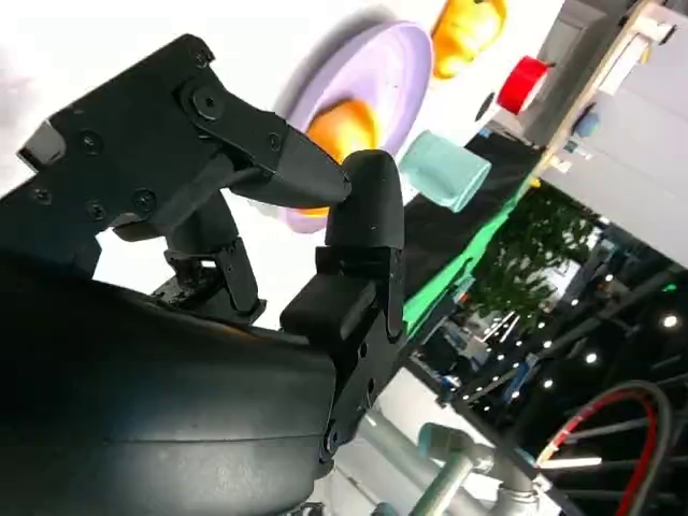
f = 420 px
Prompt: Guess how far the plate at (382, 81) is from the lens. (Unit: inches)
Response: 14.4 in

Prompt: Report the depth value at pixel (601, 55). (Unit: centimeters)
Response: 170.9 cm

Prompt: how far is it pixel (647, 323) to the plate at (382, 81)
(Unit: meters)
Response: 5.223 m

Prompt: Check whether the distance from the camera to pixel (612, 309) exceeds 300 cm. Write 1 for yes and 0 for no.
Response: 1

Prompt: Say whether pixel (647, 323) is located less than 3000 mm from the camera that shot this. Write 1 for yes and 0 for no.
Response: 0

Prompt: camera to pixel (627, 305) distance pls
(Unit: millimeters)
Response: 4448 mm

